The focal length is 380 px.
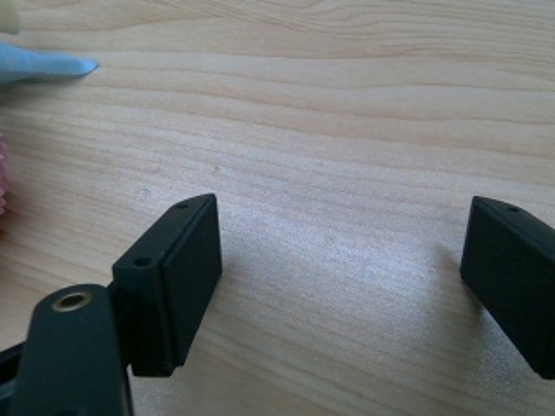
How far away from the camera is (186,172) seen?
123 millimetres

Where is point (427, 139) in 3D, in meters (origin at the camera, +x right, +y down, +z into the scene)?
(0.050, -0.023, 0.122)

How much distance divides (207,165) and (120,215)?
0.030 m

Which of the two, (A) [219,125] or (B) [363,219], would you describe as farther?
(A) [219,125]

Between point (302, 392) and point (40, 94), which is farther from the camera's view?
point (40, 94)

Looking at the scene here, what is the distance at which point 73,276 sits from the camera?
0.109 metres

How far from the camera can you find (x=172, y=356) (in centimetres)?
6.7

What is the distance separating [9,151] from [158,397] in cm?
9.6

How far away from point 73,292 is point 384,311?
0.232 feet

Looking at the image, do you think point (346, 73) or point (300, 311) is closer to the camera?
point (300, 311)

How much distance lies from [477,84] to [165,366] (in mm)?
136

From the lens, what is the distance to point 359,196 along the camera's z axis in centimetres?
11.4

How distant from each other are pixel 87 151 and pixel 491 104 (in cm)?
14.0

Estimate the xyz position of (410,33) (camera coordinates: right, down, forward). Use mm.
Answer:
(54, -71, 148)

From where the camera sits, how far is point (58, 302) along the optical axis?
0.204 ft

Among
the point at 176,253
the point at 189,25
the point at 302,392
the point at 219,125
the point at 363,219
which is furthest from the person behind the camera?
the point at 189,25

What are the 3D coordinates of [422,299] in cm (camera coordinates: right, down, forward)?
(3.9, 2.4, 9.8)

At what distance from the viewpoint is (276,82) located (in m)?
0.139

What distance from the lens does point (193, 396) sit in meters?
0.092

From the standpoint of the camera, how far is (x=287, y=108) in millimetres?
133

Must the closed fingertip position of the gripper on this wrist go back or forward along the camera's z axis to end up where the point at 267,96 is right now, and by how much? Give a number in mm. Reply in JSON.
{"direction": "forward", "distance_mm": 25}

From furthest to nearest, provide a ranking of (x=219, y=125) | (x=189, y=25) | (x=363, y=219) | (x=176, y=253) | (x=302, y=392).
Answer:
(x=189, y=25)
(x=219, y=125)
(x=363, y=219)
(x=302, y=392)
(x=176, y=253)

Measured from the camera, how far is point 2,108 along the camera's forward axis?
14.2 cm

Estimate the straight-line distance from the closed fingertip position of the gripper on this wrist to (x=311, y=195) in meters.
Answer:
0.014

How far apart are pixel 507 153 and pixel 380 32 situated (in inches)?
2.79

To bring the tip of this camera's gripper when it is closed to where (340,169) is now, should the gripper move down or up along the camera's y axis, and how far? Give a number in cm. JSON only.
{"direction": "up", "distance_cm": 1.9}

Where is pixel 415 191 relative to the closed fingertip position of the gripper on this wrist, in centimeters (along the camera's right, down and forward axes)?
(2.4, -1.2, 0.2)
